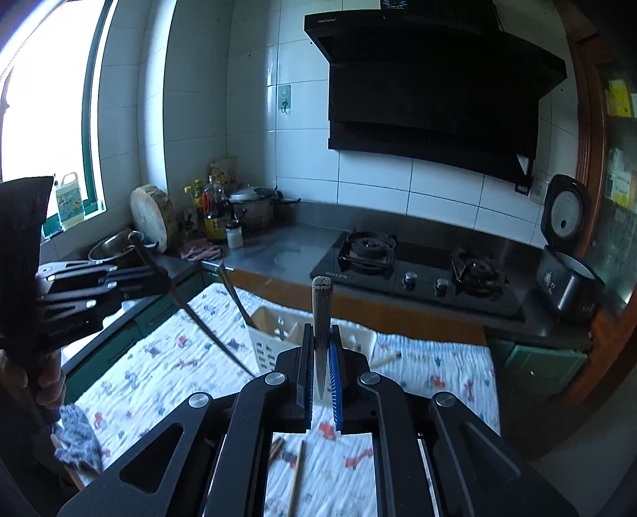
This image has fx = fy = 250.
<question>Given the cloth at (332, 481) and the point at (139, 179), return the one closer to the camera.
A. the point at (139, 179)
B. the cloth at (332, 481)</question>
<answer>B</answer>
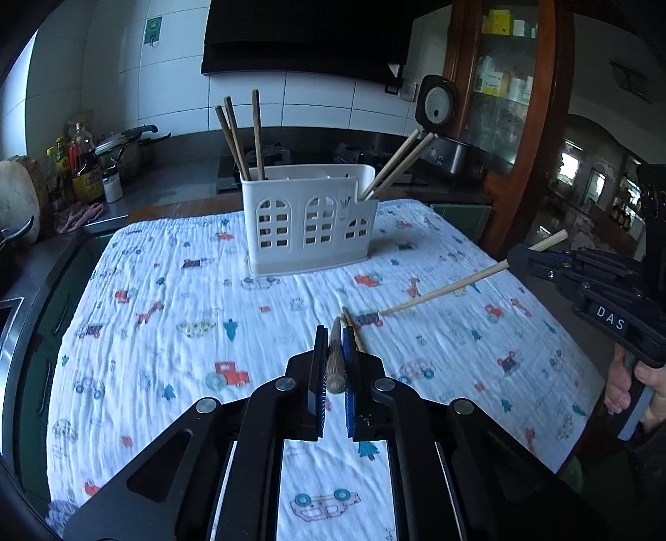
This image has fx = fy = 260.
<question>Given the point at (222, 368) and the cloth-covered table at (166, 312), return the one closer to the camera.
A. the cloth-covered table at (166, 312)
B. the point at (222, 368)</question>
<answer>B</answer>
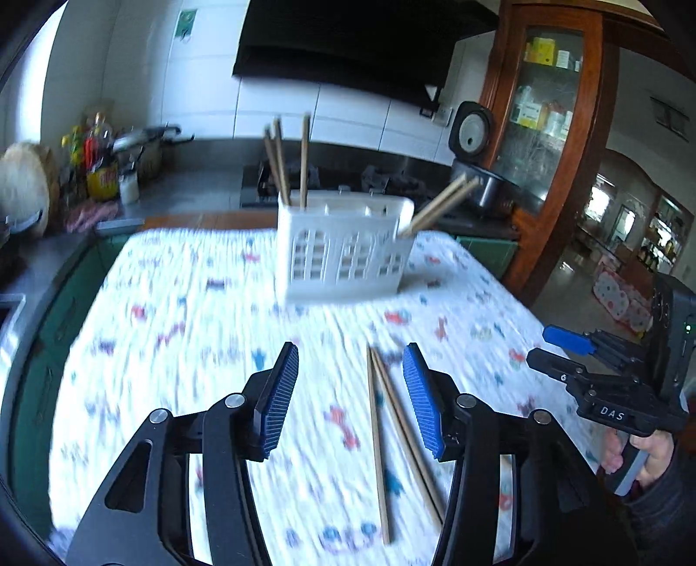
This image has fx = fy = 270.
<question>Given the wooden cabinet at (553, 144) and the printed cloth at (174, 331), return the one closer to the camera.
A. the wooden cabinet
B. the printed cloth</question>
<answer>B</answer>
